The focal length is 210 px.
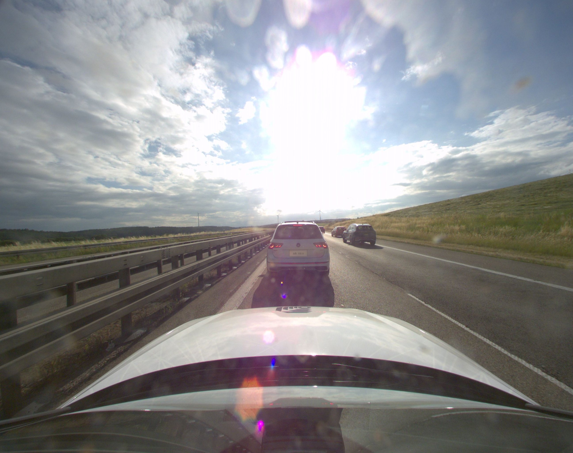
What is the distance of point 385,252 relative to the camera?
38.9 feet

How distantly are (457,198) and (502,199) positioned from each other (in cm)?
3919

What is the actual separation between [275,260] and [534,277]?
739 cm

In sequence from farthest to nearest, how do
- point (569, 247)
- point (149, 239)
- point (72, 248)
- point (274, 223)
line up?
point (149, 239) → point (72, 248) → point (569, 247) → point (274, 223)

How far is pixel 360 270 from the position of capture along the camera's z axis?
706cm

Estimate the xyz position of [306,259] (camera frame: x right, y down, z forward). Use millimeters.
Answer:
(440, 933, 5857)

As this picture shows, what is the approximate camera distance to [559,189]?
3750 cm

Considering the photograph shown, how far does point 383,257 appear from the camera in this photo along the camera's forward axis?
32.8 feet

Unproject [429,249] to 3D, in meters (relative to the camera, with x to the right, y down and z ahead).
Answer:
(8.64, 1.47, 13.32)

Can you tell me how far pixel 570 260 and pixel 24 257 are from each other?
92.0 feet

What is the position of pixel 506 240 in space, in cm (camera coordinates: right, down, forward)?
(1320, 90, 1313)

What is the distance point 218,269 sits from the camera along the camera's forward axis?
24.0 ft

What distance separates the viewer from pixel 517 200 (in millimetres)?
36292

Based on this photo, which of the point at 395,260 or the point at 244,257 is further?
the point at 244,257

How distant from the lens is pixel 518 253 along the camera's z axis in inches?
430

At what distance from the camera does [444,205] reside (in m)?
61.8

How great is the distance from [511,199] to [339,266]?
51.6m

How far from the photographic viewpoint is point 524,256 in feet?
31.9

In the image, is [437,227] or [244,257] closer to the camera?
[244,257]

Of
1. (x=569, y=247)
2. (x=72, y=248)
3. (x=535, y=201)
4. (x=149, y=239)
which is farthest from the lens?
(x=535, y=201)

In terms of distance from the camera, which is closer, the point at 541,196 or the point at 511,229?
the point at 511,229

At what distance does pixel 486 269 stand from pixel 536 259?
12.6ft

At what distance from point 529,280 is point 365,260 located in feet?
15.4
